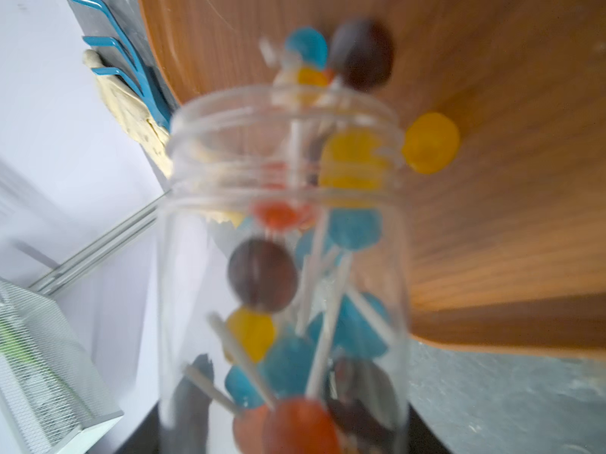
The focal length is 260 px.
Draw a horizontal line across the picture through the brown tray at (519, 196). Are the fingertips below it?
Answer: Yes.
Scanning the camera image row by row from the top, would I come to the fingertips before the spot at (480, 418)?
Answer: Yes.
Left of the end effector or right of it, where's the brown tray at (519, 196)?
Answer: Right.
